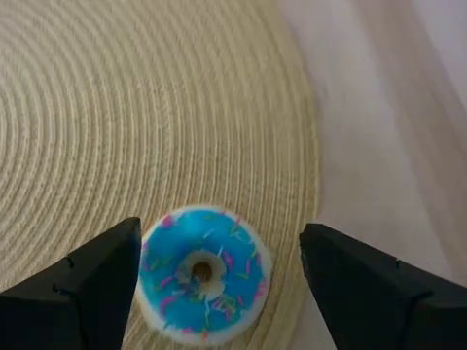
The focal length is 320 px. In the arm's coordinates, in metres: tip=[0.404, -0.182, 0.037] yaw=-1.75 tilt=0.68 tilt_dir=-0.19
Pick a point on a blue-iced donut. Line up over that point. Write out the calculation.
Blue-iced donut: pixel (206, 262)
Going straight down, the gripper lands at: (224, 233)
Gap right in the picture ~ -0.006 m
Gap up in the picture ~ -0.010 m
Picture right, in the arm's axes = (cos(yaw), sin(yaw)) = (cos(-1.75), sin(-1.75)) = (-0.178, -0.984)
Picture up, in the arm's axes = (-sin(yaw), cos(yaw)) = (0.984, -0.178)
Move = gap right * picture right + gap up * picture up = -0.006 * (-0.178, -0.984) + (-0.010) * (0.984, -0.178) = (-0.009, 0.008) m
Goal = tip + move = (0.404, -0.182) + (-0.009, 0.008) = (0.395, -0.174) m
Length of the move = sqrt((-0.009)**2 + 0.008**2) = 0.012 m
Lined up to begin with (within 0.02 m)? 0.012 < 0.02, so yes
